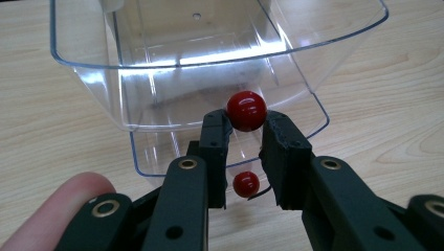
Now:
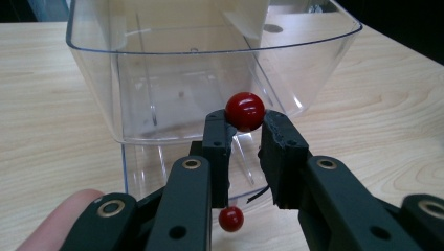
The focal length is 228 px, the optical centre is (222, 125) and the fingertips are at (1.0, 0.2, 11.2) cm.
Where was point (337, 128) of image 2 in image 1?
[357, 90]
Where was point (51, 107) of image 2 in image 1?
[59, 81]
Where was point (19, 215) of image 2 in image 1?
[36, 185]
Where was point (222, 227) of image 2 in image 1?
[237, 193]
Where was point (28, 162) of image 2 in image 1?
[41, 135]
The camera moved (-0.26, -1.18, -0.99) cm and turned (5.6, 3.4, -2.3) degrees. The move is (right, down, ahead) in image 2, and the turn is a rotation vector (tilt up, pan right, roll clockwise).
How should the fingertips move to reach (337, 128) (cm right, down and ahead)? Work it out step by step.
In image 1: (357, 90)
Lens distortion: small
With the camera's turn undone = (357, 90) rotated by (-5.6, -3.4, 2.3) degrees = (339, 118)
Shift in y = 118 - 128 = -10 px
Pixels from centre = 118 - 125 = -7 px
Depth = (focal length * move down - pixels from centre * move ahead) / shift = (228 * (-1.18) - (-7) * (-0.99)) / (-10) = (-269.04 - 6.93) / (-10) = -275.97 / (-10) = 27.6 cm
Right of the camera ≈ 14.1 cm
Down from the camera ≈ 0.3 cm
Offset = (right, down, depth) - fingertips = (14.1, 0.3, 27.6) - (1.0, 0.2, 11.2) = (13.1, 0.1, 16.4) cm
Between the fingers? no
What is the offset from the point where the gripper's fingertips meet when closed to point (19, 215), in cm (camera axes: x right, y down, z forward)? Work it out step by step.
In image 1: (36, 185)
Lens distortion: small
With the camera's turn undone = (36, 185) rotated by (-5.6, -3.4, 2.3) degrees = (3, 205)
Shift in x = 3 - 19 = -16 px
Pixels from centre = 3 - 222 = -219 px
Depth = (focal length * move right - pixels from centre * move ahead) / shift = (228 * (-0.26) - (-219) * (-0.99)) / (-16) = (-59.28 - 216.81) / (-16) = -276.09 / (-16) = 17.3 cm
Right of the camera = (x - centre x) * depth / focal length = (19 - 222) * 17.3 / 228 = -15.4 cm
Down from the camera = (y - centre y) * depth / focal length = (215 - 125) * 17.3 / 228 = 6.8 cm
Offset = (right, down, depth) - fingertips = (-15.4, 6.8, 17.3) - (1.0, 0.2, 11.2) = (-16.4, 6.6, 6.1) cm
Between the fingers? no
